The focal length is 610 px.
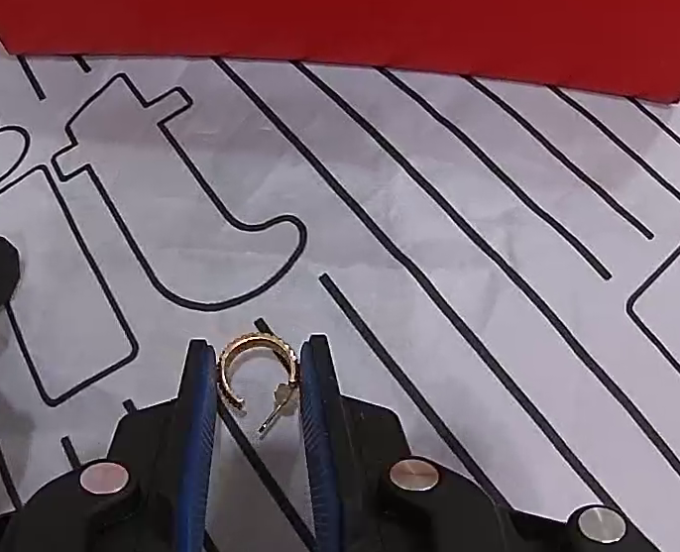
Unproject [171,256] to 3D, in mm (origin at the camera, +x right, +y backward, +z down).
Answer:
(-43, -156, -5)

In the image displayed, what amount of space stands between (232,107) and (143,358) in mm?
81

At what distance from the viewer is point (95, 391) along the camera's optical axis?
0.457 ft

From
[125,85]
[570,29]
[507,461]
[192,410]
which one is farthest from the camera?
[125,85]

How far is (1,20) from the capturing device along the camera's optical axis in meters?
0.18

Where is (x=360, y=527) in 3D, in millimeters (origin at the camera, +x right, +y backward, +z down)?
(3, -74, 32)

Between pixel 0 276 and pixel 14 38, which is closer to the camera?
pixel 0 276

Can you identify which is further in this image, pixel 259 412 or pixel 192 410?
pixel 259 412

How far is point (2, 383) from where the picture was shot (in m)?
0.14

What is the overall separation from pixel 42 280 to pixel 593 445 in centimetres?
14.6

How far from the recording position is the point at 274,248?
0.15 m

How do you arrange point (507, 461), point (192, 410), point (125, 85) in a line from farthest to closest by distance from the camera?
point (125, 85), point (507, 461), point (192, 410)

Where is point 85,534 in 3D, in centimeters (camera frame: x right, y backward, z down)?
(-2.9, -6.5, 3.2)

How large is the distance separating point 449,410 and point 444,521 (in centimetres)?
6.4

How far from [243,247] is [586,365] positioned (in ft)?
0.29

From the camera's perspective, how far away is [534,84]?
17.5cm

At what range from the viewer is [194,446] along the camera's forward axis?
8.5 centimetres

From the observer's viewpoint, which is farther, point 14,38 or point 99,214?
point 14,38

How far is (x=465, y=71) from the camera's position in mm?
175

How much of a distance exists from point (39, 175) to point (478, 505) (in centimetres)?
15.8

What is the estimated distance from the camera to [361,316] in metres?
0.14

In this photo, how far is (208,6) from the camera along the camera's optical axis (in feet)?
0.55
